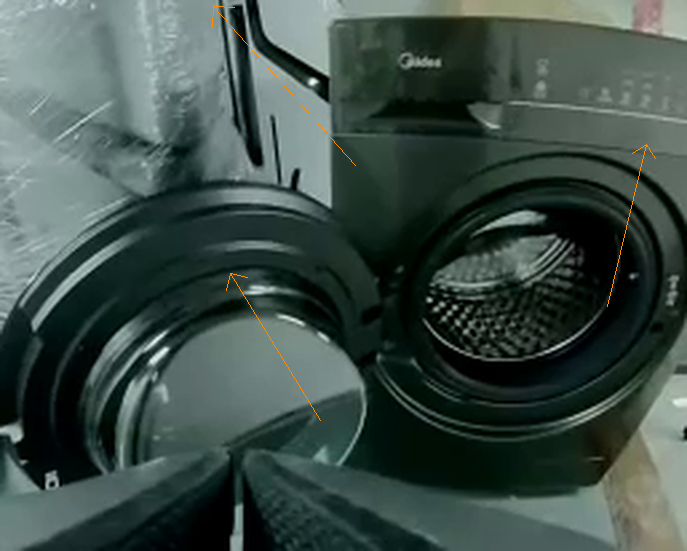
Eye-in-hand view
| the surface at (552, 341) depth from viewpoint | 74.4 cm. |
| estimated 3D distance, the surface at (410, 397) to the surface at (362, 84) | 49.6 cm. |
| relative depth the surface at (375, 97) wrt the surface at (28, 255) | -10.0 cm. |
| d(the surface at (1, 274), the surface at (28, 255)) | 9.7 cm. |
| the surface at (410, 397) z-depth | 69.0 cm. |
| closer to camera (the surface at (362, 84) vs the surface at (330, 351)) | The surface at (330, 351). |
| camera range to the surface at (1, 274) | 57.9 cm. |
